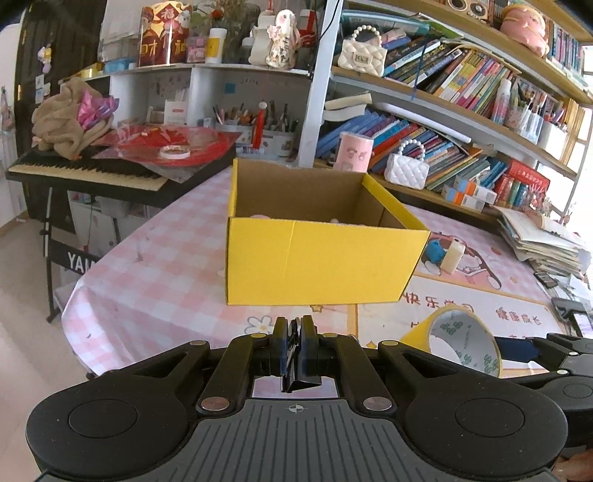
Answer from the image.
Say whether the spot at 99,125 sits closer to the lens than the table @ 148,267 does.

Nope.

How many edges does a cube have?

Twelve edges

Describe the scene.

An open box and a large roll of tape sit on a table with a checked cloth, in front of a black gripper. Shelves full of books and small items stand behind it. A keyboard on a stand is to the left, with a bag and red plastic on top.

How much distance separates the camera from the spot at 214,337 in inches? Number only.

11.0

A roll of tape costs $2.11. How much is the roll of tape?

The roll of tape costs $2.11.

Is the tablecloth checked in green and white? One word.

No

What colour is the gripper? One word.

Black

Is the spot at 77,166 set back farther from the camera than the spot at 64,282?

Nope.

